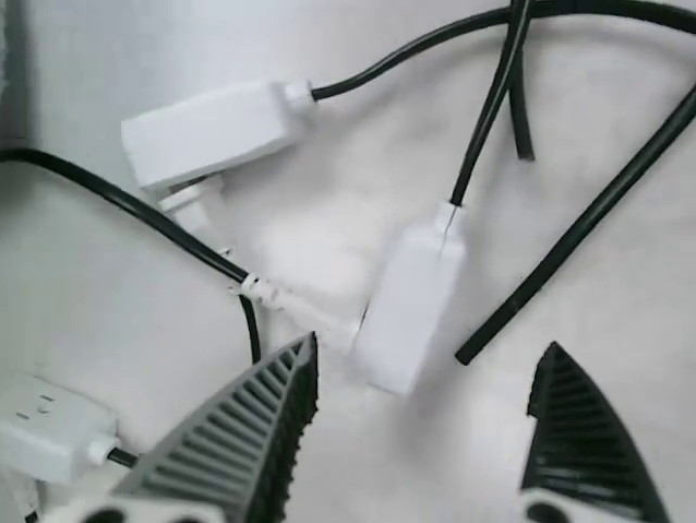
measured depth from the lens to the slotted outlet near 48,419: 18.0 cm.
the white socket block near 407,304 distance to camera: 13.8 cm.
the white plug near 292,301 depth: 15.0 cm.
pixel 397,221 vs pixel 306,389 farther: Pixel 397,221.
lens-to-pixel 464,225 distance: 13.3 cm.
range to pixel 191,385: 17.3 cm.
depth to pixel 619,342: 13.9 cm.
